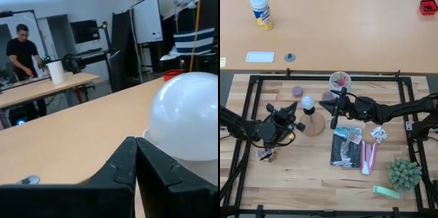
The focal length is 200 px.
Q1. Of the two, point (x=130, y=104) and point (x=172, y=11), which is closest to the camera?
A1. point (x=130, y=104)

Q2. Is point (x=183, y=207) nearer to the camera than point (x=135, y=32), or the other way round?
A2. point (x=183, y=207)

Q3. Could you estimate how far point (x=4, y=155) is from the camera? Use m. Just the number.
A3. 0.77

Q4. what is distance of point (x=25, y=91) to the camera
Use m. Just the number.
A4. 2.28

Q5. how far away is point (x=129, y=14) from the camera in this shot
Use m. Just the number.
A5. 3.47

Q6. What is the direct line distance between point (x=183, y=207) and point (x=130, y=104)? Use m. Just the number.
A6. 0.99

